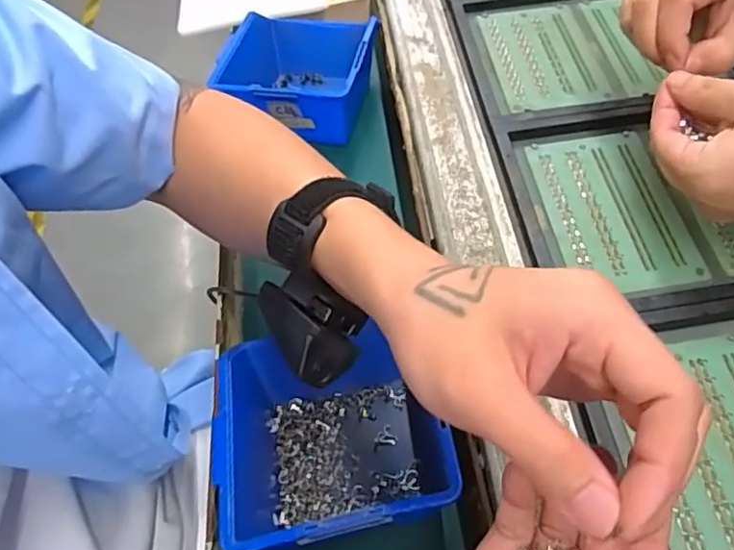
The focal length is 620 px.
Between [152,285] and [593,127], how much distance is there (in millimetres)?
1159

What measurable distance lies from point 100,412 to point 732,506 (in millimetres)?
293

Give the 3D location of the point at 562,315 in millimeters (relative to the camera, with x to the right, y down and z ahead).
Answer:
(64, 13, 195)

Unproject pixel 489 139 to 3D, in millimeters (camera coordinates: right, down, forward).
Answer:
(91, -99, 451)

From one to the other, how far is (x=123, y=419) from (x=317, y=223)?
12.2 cm

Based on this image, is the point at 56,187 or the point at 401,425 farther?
the point at 401,425

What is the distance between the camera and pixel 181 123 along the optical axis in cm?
36.3

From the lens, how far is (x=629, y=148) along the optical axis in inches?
17.34

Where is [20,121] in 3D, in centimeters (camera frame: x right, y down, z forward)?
(-14.8, -6.6, 29.2)

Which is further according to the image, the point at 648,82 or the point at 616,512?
the point at 648,82

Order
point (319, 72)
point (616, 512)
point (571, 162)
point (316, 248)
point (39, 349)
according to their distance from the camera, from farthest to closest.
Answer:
1. point (319, 72)
2. point (571, 162)
3. point (316, 248)
4. point (39, 349)
5. point (616, 512)

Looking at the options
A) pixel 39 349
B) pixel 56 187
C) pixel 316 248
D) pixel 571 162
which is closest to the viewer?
pixel 39 349

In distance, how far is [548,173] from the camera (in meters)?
0.437

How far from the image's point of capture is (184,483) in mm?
447

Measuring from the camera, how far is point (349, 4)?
648 mm

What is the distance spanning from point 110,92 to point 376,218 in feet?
0.487

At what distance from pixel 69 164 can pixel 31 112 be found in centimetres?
3.0

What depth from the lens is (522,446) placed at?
0.631 ft

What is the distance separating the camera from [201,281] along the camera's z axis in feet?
4.681

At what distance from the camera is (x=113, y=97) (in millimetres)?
325

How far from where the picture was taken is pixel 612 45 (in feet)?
1.701

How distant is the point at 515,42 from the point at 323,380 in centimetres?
36.8

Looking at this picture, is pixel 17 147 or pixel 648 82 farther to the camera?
pixel 648 82
